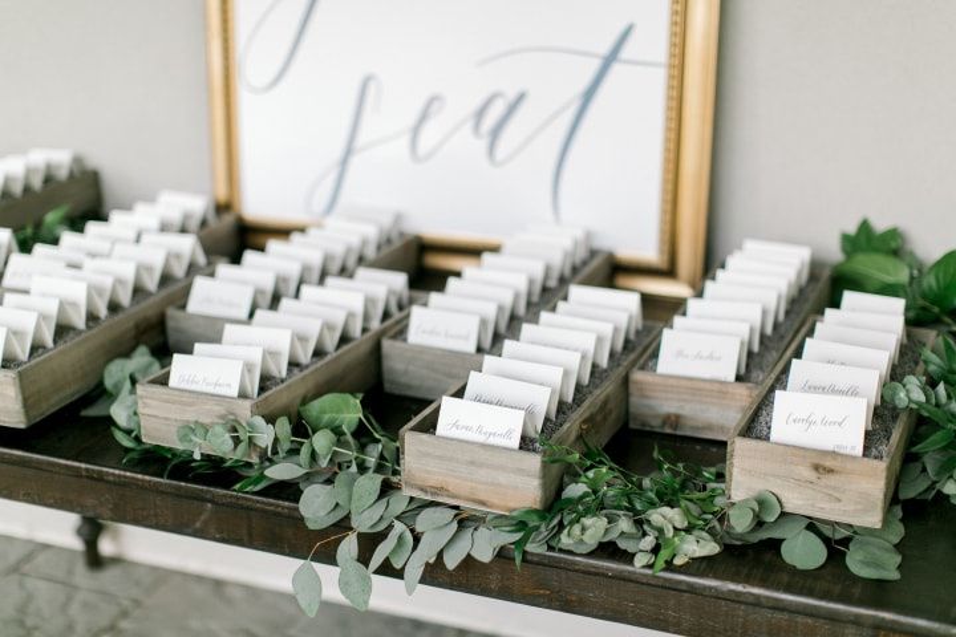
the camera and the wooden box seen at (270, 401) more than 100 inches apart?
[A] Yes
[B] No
B
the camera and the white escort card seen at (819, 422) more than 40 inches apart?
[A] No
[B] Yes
B
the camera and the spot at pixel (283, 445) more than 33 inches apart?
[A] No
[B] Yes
B
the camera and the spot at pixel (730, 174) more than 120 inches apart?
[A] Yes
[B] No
B
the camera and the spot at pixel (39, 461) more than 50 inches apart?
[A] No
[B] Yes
B
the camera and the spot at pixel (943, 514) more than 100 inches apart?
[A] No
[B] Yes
A
